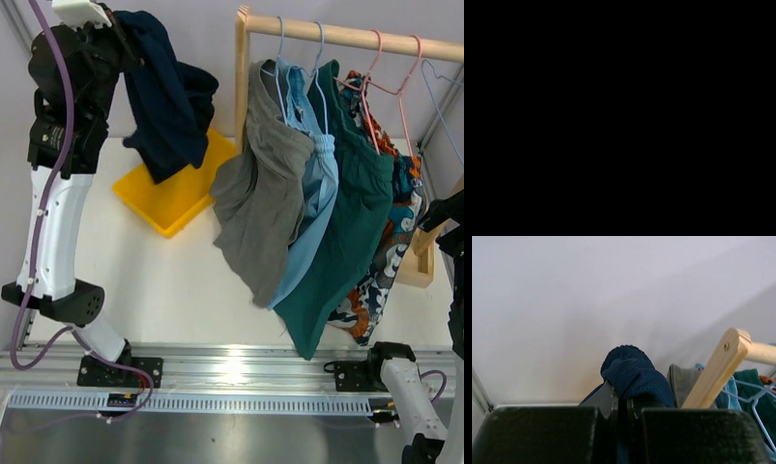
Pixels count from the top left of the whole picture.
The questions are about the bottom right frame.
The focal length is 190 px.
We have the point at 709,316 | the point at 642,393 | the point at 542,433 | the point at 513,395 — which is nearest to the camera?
the point at 542,433

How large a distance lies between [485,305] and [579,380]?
371mm

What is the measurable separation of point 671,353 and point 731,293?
0.255 metres

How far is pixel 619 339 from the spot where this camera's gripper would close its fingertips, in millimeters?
439

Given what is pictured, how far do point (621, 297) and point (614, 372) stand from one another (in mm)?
415

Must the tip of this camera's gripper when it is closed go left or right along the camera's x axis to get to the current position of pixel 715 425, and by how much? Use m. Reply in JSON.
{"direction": "right", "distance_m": 0.019}

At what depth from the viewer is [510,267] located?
42.0cm

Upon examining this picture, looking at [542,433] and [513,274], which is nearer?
[542,433]

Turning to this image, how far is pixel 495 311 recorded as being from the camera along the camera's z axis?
481 mm

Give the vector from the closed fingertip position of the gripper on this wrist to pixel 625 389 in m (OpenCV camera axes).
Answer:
(0.003, 0.002, -0.054)

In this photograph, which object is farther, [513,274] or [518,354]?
[518,354]

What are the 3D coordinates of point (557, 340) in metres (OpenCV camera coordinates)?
(-0.198, -0.031, 0.565)

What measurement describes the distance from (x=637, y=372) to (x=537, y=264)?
0.432 m

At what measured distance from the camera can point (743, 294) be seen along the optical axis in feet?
1.719

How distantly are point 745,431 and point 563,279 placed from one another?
48.5 cm

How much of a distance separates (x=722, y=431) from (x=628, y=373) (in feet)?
0.235

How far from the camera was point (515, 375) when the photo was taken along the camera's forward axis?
2.115ft

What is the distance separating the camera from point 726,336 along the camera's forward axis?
10.43 inches

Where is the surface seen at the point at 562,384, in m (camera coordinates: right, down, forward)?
(-0.232, 0.128, 0.706)

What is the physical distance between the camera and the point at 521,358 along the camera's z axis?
59.6 centimetres

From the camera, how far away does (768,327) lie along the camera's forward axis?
2.026ft

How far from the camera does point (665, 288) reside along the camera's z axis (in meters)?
0.489

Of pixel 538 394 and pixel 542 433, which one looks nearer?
pixel 542 433

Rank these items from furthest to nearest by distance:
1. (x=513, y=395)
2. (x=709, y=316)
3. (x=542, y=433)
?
(x=513, y=395)
(x=709, y=316)
(x=542, y=433)

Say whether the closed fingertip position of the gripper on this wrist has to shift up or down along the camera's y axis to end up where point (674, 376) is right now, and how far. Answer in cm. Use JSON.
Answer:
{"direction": "down", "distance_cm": 4.3}

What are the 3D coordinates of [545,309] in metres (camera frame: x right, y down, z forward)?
(-0.206, -0.110, 0.494)

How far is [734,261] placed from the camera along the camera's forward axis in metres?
0.463
